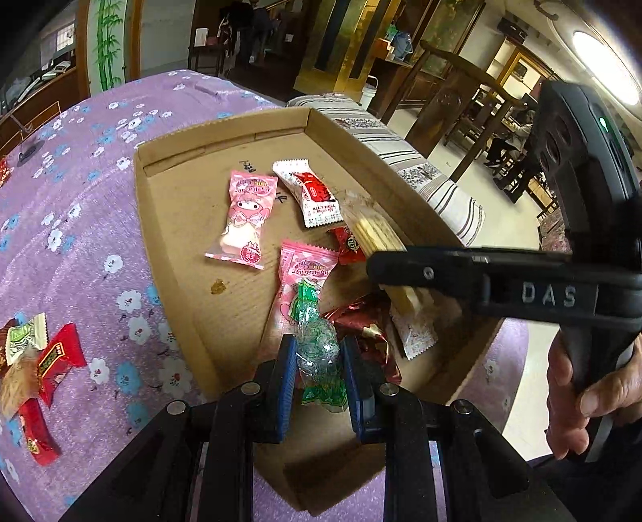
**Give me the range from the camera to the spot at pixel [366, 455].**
That's 11.4 centimeters.

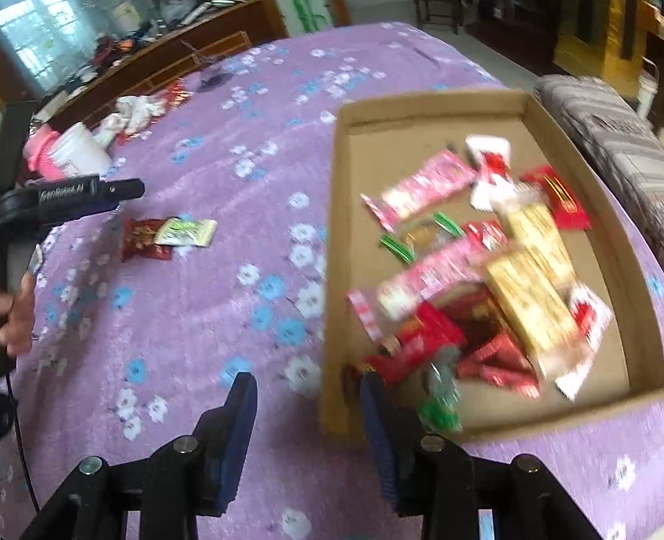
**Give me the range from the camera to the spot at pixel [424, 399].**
That's 16.6 centimeters.

